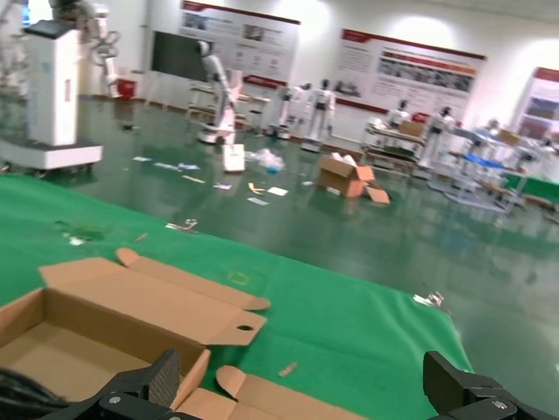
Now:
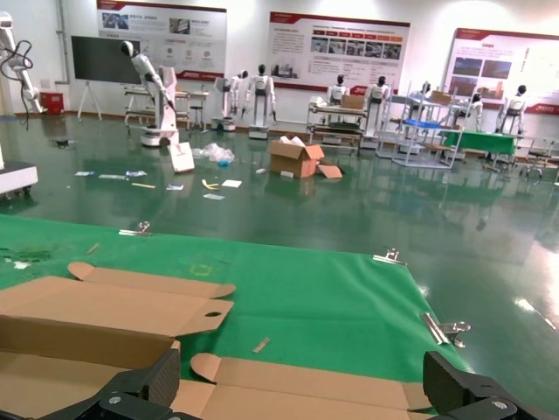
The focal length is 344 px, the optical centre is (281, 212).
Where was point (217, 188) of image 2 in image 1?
[262, 193]
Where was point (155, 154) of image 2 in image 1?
[209, 151]
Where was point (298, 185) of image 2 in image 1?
[342, 203]
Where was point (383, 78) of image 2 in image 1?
[447, 108]
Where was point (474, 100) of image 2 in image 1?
[545, 144]
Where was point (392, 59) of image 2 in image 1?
[461, 91]
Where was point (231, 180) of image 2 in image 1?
[276, 188]
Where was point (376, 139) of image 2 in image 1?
[430, 169]
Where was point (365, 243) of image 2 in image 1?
[401, 275]
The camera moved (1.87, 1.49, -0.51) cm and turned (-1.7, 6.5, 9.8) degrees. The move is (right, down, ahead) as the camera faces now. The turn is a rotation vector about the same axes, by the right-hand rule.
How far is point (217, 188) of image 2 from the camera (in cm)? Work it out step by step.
In image 1: (262, 193)
Lens distortion: small
Without the rotation = (262, 193) rotated by (1.7, -6.5, -9.8) degrees = (219, 189)
Shift in x = 219 − 217 = 2 px, too small to triangulate
Estimated depth ≈ 370.4 cm
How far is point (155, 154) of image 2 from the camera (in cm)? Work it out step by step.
In image 1: (209, 151)
Lens distortion: small
Without the rotation = (209, 151) rotated by (1.7, -6.5, -9.8) degrees = (156, 155)
Shift in x = 156 − 155 = 1 px, too small to triangulate
Estimated depth ≈ 478.7 cm
